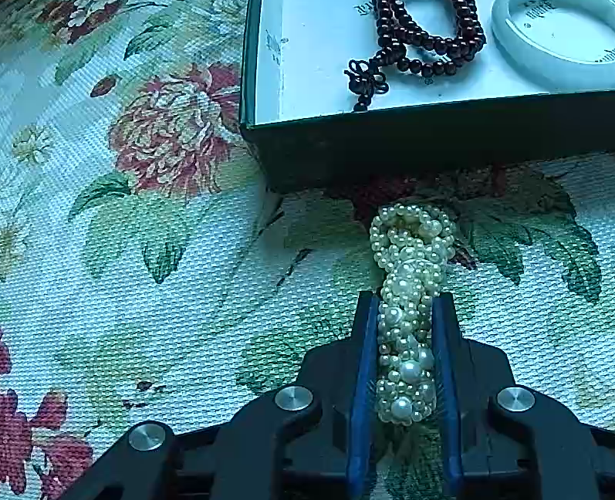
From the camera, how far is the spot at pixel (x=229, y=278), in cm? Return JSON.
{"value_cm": 15.0}
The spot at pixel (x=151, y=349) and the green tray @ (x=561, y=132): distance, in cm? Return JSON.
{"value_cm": 14.7}
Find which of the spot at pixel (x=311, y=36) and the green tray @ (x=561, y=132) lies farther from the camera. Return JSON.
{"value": "spot at pixel (x=311, y=36)"}
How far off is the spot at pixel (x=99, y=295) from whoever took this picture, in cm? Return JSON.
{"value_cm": 15.6}
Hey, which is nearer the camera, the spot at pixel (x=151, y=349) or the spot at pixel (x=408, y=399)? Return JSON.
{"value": "spot at pixel (x=408, y=399)"}
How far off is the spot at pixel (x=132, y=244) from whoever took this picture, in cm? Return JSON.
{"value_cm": 16.2}
